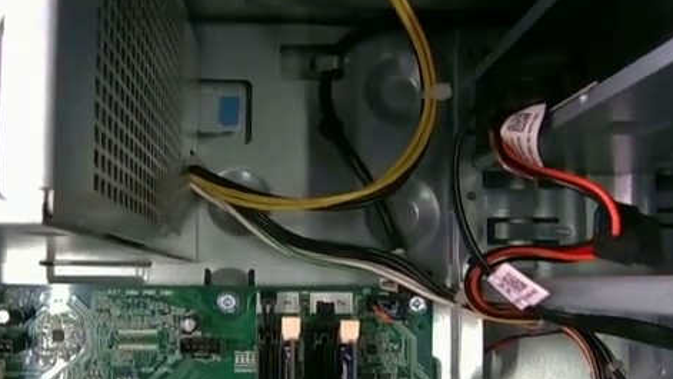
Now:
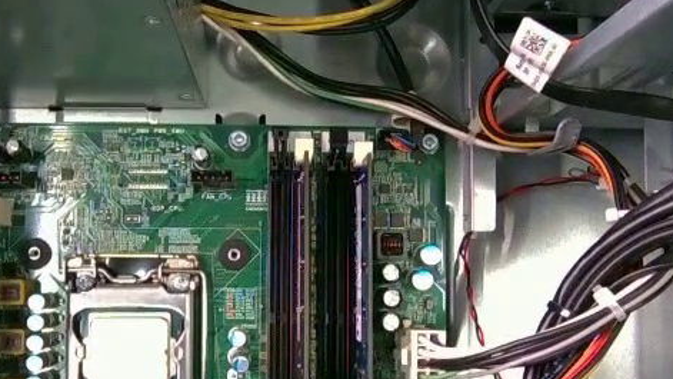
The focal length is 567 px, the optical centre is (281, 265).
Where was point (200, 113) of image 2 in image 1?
[189, 268]
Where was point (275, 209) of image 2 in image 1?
[262, 373]
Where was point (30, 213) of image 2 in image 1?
[22, 375]
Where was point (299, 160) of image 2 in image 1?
[286, 338]
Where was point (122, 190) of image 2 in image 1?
[112, 352]
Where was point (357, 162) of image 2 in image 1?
[344, 340]
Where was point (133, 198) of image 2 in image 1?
[123, 359]
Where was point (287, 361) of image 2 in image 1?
out of view
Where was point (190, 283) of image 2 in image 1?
out of view
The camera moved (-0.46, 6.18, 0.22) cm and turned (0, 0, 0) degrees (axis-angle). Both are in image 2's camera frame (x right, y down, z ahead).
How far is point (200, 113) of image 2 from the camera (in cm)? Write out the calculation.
Same point in image 1: (189, 268)
Lens distortion: small
Corrected for the turn = (189, 268) rotated by (0, 0, 0) degrees = (189, 268)
Parallax in y = 268 - 113 = 155 px
Pixels from centre = 268 - 265 = 3 px
Depth = (focal length × move down - pixels from centre × move ahead) / parallax = (567 × 6.18 - 3 × 0.22) / 155 = (3504.06 - 0.66) / 155 = 3503.4 / 155 = 22.6 cm
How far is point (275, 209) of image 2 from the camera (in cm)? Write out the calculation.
Same point in image 1: (262, 373)
Lens distortion: small
Corrected for the turn = (262, 373) rotated by (0, 0, 0) degrees = (262, 373)
Parallax in y = 373 - 209 = 164 px
Pixels from centre = 373 - 265 = 108 px
Depth = (focal length × move down - pixels from centre × move ahead) / parallax = (567 × 6.18 - 108 × 0.22) / 164 = (3504.06 - 23.76) / 164 = 3480.3 / 164 = 21.2 cm
